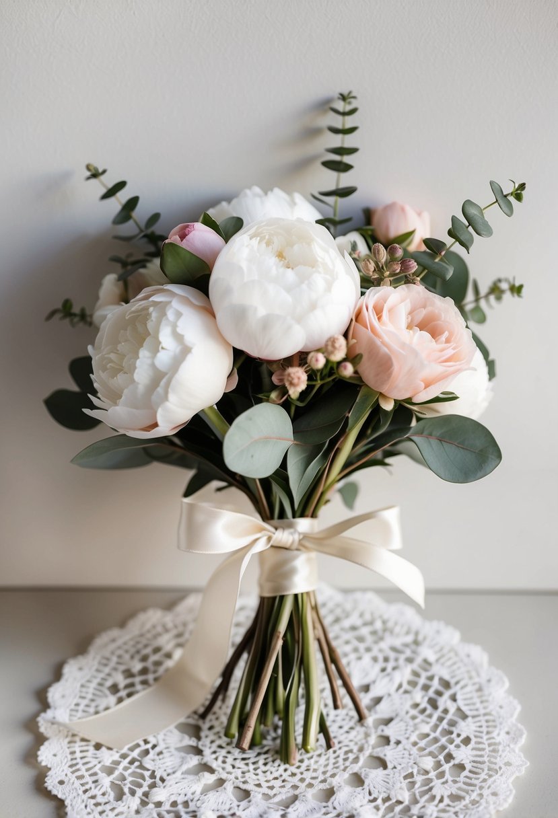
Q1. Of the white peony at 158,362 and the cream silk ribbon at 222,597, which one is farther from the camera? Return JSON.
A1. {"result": "cream silk ribbon"}

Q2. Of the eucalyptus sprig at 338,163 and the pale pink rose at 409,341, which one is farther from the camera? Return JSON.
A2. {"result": "eucalyptus sprig"}

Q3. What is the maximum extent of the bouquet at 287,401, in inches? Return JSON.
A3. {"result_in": 15.8}

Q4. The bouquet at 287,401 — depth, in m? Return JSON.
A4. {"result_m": 0.633}

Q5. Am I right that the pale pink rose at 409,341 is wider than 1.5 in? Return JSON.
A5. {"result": true}

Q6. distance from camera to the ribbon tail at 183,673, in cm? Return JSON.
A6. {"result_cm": 71.3}

